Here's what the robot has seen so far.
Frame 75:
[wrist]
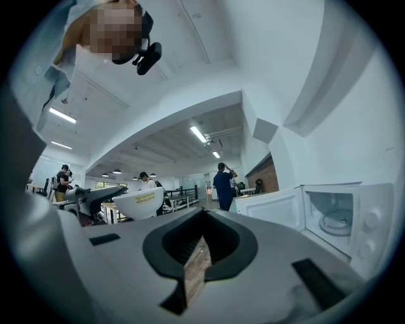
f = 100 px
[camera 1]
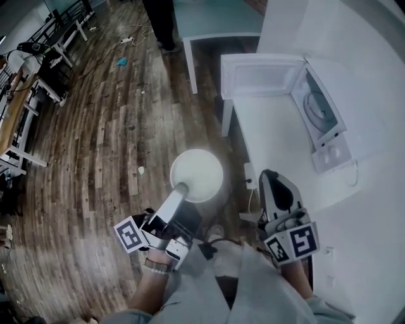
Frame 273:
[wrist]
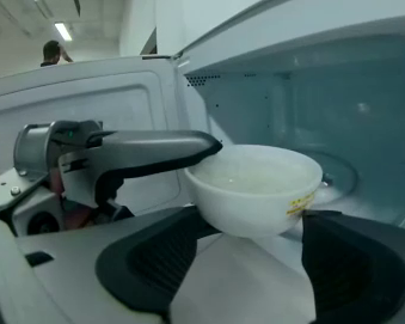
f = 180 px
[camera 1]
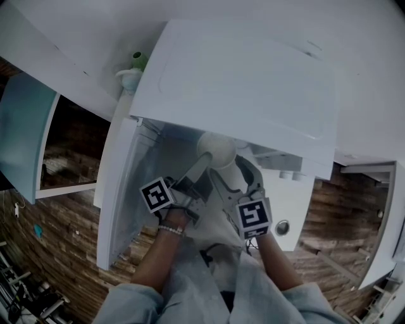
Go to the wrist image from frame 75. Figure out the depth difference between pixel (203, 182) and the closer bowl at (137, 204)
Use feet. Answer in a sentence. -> I'd say 15.1 feet.
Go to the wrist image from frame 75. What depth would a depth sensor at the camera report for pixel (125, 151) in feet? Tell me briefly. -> Roughly 12.4 feet from the viewpoint.
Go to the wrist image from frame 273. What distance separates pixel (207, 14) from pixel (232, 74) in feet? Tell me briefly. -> Roughly 1.1 feet in a straight line.
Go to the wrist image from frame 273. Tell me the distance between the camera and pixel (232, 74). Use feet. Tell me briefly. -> Estimated at 0.9 feet.
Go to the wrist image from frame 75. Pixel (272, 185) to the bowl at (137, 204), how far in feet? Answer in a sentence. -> I get 6.5 feet.
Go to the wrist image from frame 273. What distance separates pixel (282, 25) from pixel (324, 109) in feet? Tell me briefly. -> Around 0.9 feet, point to point.
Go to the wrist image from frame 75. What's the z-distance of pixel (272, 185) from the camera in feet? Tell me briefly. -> Roughly 5.0 feet from the viewpoint.
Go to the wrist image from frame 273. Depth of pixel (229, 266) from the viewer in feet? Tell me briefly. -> Somewhere near 0.7 feet.
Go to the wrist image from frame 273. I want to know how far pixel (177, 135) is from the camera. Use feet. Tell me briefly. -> About 0.4 feet.
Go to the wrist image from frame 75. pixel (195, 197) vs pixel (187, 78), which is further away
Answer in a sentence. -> Pixel (195, 197) is deeper.
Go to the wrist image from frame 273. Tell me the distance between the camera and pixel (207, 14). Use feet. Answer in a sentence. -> The depth is 1.4 feet.
